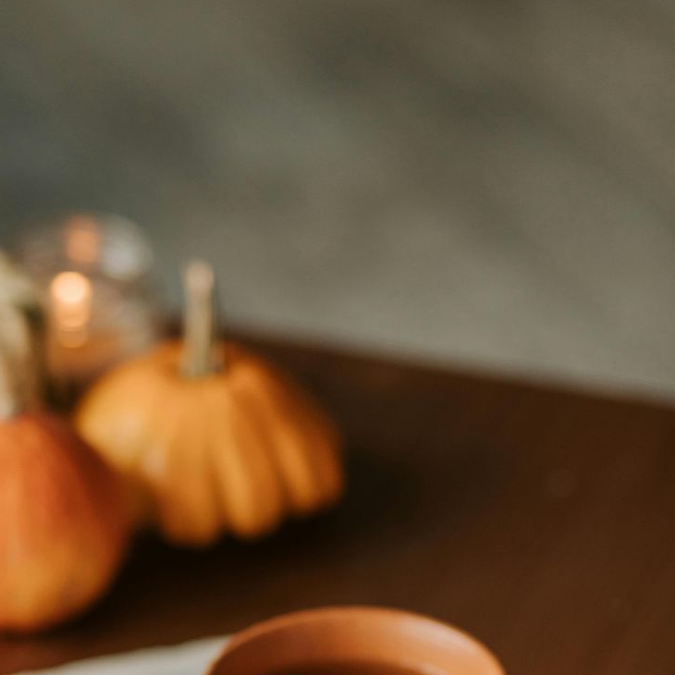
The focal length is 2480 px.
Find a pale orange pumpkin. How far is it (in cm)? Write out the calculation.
Location: (213, 431)
Edge pixels: (116, 368), (323, 508)
Span in the image = sqrt((323 - 116)**2 + (508 - 368)**2) = 250 px
True span ~ 9.2 cm
Distance from the camera = focal length * true span / span in the image = 2480 * 9.2 / 250 = 91.3 cm
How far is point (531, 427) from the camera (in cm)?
101.4
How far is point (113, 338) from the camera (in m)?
1.010
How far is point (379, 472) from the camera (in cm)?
98.7
